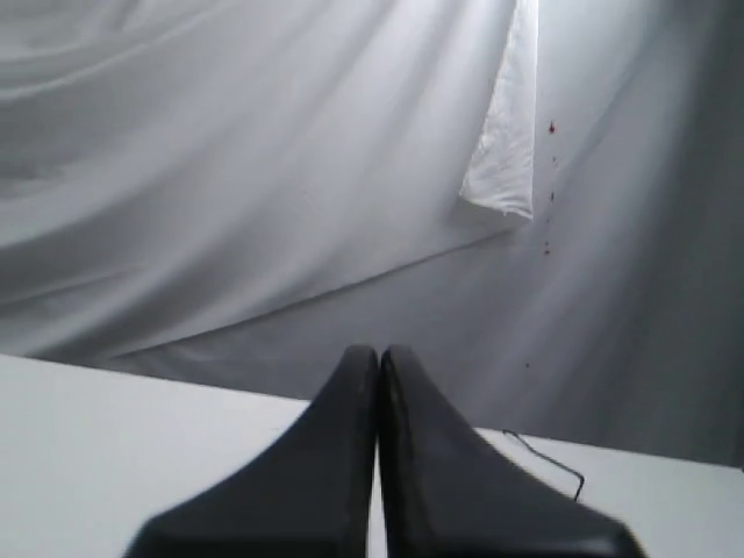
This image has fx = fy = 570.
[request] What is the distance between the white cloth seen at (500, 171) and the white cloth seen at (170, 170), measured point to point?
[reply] 72.1 cm
